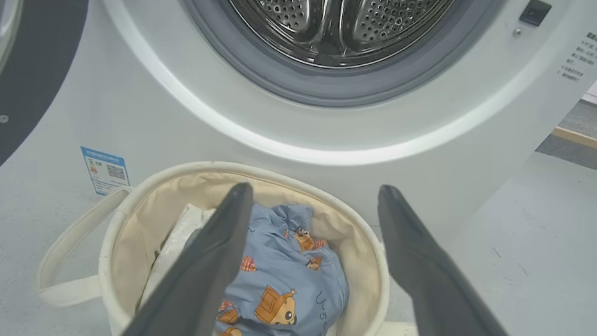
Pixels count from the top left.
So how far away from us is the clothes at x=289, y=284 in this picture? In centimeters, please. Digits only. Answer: 36.0
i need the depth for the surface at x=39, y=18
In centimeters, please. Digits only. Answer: 25.3
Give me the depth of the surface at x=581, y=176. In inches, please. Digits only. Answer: 41.0
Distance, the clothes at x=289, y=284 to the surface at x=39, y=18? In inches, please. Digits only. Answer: 13.1
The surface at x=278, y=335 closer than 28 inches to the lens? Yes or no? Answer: Yes
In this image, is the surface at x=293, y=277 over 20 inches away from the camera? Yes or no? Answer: No
